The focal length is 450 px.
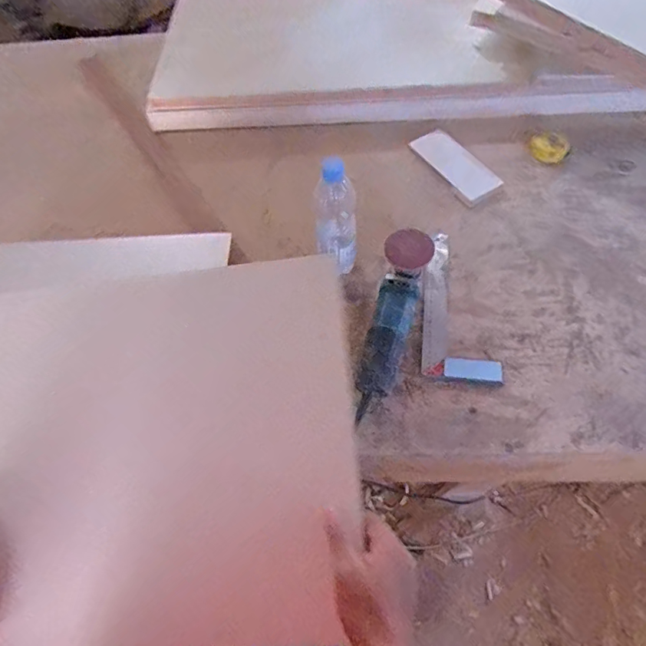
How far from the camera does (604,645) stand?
121.3cm

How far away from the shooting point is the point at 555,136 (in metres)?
0.942

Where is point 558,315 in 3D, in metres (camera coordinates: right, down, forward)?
(0.402, -0.012, 0.769)

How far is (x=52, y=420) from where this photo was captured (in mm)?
705

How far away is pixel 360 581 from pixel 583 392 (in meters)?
0.492

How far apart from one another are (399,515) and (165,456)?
0.903 metres

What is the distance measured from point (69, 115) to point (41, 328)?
24.65 inches

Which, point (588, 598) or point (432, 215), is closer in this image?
point (432, 215)

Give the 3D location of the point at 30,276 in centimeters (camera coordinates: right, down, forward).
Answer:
(-49.6, -7.9, 76.2)

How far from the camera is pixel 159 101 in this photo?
3.306 ft

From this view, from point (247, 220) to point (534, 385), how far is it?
2.090ft

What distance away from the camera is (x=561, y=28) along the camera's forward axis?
86.5 cm

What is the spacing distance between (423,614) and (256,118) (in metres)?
1.384

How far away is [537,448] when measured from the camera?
2.177 ft

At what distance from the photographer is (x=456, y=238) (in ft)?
2.846

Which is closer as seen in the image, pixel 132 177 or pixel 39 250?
pixel 39 250

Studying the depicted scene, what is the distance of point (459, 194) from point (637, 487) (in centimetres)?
109.9

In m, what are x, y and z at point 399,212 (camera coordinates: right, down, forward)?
(0.153, -0.221, 0.904)

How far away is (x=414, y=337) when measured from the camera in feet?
2.489

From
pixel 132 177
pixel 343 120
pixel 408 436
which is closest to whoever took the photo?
pixel 408 436

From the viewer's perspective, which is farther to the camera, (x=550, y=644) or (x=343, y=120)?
(x=550, y=644)

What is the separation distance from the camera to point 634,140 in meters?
0.988

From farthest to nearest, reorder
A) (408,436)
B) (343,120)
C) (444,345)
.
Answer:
(343,120), (444,345), (408,436)
